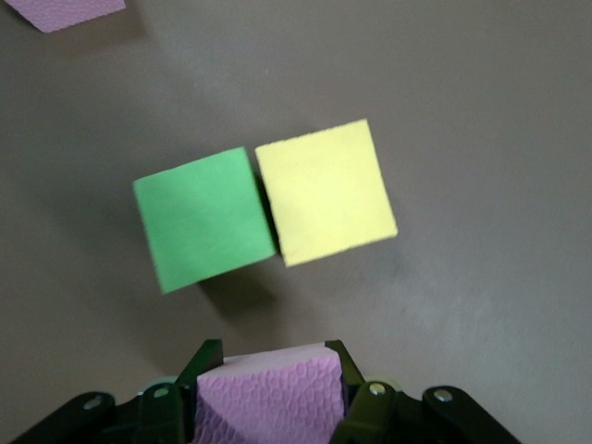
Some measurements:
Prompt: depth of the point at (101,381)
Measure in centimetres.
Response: 23.3 centimetres or so.

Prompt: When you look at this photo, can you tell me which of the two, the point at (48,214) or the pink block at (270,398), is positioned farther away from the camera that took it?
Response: It would be the point at (48,214).

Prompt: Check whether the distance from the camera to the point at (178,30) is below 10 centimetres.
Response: no

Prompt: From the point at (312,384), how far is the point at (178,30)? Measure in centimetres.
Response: That's roughly 24.4 centimetres.

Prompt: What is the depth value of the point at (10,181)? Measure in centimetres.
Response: I'd say 24.0 centimetres.

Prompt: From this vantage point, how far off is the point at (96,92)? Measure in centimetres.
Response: Approximately 24.5 centimetres.

